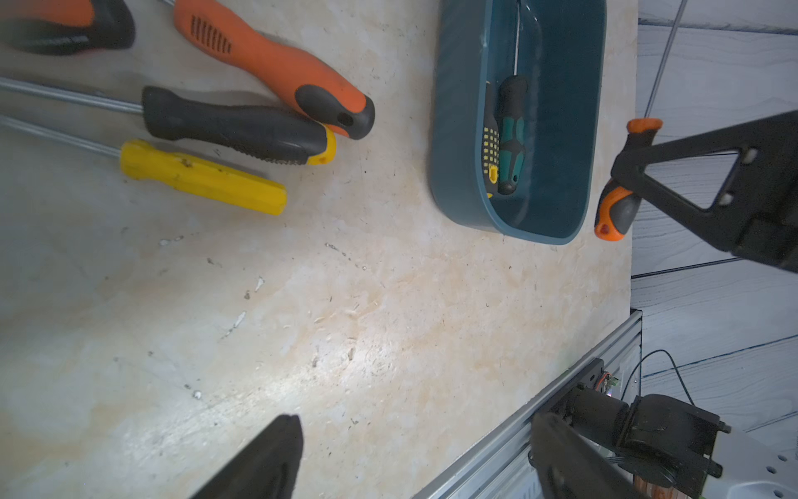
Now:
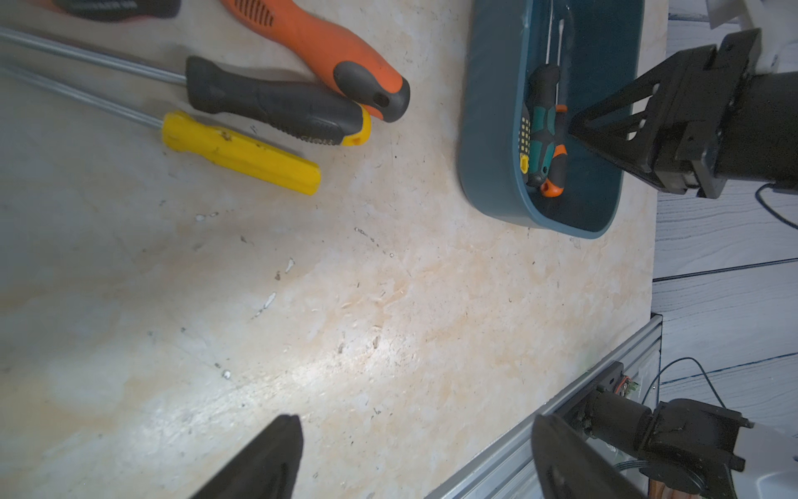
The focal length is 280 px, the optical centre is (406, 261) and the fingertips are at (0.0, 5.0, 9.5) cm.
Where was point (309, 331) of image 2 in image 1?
[282, 347]
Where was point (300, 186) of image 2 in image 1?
[266, 208]
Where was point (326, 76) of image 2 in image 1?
[288, 99]
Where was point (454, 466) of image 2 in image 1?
[435, 470]
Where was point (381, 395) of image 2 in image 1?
[358, 405]
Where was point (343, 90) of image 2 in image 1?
[306, 111]
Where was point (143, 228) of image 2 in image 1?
[105, 256]
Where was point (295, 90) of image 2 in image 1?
[256, 115]
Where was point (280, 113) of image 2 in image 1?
[241, 138]
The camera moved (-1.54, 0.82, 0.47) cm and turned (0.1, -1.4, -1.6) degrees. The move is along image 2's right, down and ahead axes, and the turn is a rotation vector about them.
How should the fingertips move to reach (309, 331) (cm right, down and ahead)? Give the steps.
In image 1: (282, 347)
Lens distortion: small
With the camera's turn undone = (282, 347) rotated by (-0.1, 1.4, 1.6) degrees = (288, 343)
Parallax in x = 288 - 309 = -21 px
Pixels from centre = 288 - 406 = -118 px
Depth = (focal length * move right - pixels from centre * move ahead) / parallax = (280 * (-1.54) - (-118) * 0.47) / (-21) = (-431.2 - (-55.46)) / (-21) = -375.74 / (-21) = 17.9 cm
Right of the camera ~ -6.2 cm
Down from the camera ~ 4.1 cm
From the fingertips = (right, down, depth) - fingertips = (-6.2, 4.1, 17.9) - (0.0, 5.0, 9.5) = (-6.2, -0.9, 8.4) cm
Between the fingers? no
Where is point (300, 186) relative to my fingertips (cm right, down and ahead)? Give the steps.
In image 1: (266, 208)
Lens distortion: small
With the camera's turn undone = (266, 208) rotated by (-0.1, 1.4, 1.6) degrees = (276, 205)
Parallax in x = 276 - 300 = -24 px
Pixels from centre = 276 - 406 = -130 px
Depth = (focal length * move right - pixels from centre * move ahead) / parallax = (280 * (-1.54) - (-130) * 0.47) / (-24) = (-431.2 - (-61.1)) / (-24) = -370.1 / (-24) = 15.4 cm
Right of the camera ~ -5.9 cm
Down from the camera ~ -3.9 cm
From the fingertips = (right, down, depth) - fingertips = (-5.9, -3.9, 15.4) - (0.0, 5.0, 9.5) = (-5.9, -8.9, 5.9) cm
Between the fingers? no
